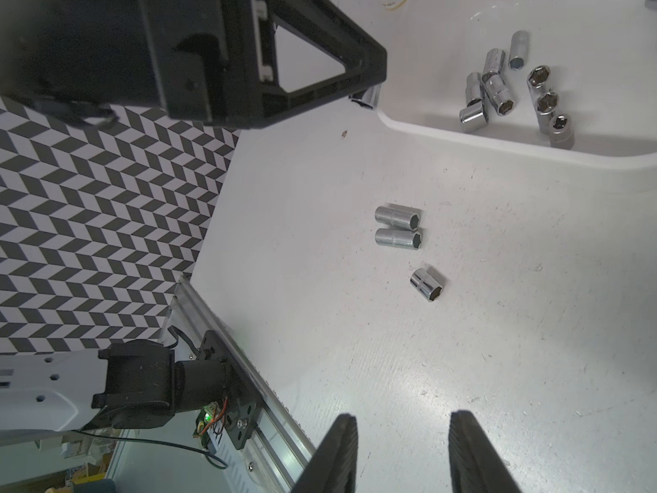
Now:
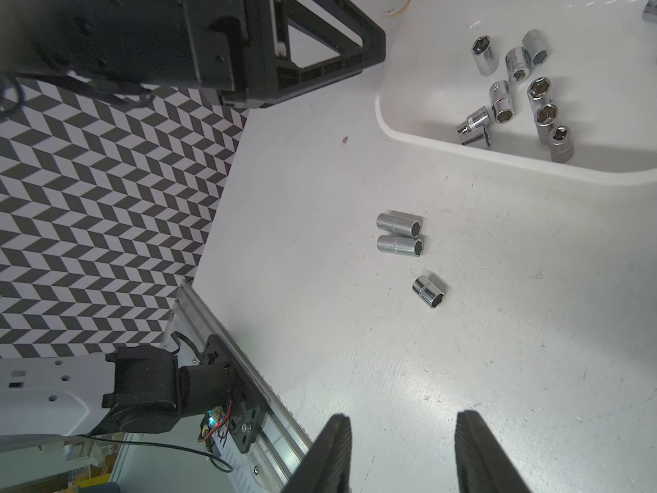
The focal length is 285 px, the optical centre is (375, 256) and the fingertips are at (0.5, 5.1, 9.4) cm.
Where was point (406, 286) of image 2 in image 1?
[404, 279]
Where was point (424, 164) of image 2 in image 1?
[423, 156]
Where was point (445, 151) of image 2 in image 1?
[445, 138]
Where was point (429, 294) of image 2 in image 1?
[426, 287]
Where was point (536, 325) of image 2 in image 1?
[535, 317]
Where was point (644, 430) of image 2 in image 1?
[646, 425]
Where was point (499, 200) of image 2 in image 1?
[499, 192]
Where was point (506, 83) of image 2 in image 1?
[503, 75]
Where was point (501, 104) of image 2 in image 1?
[500, 96]
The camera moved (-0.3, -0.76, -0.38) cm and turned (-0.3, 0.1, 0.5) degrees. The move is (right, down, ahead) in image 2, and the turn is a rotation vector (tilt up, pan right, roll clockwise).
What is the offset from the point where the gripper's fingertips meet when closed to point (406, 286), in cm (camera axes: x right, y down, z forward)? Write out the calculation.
In image 1: (404, 279)
Lens distortion: small
Without the rotation = (404, 279) rotated by (0.3, -0.1, -0.5) degrees = (404, 277)
Shift in y = 277 - 286 = -9 px, too small to triangulate
Estimated depth ≈ 27.0 cm
Right of the camera ≈ 2.9 cm
Down from the camera ≈ 2.6 cm
From the fingertips = (right, down, depth) - fingertips = (2.9, 2.6, 27.0) - (0.5, 5.1, 9.4) = (2.4, -2.5, 17.6) cm
Between the fingers? no
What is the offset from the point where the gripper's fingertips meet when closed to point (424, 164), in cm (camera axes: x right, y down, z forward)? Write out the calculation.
In image 1: (423, 156)
Lens distortion: small, but non-square pixels can throw off triangulation
Estimated depth ≈ 27.9 cm
Right of the camera ≈ 4.8 cm
Down from the camera ≈ -8.5 cm
From the fingertips = (right, down, depth) - fingertips = (4.8, -8.5, 27.9) - (0.5, 5.1, 9.4) = (4.3, -13.6, 18.5) cm
Between the fingers? no
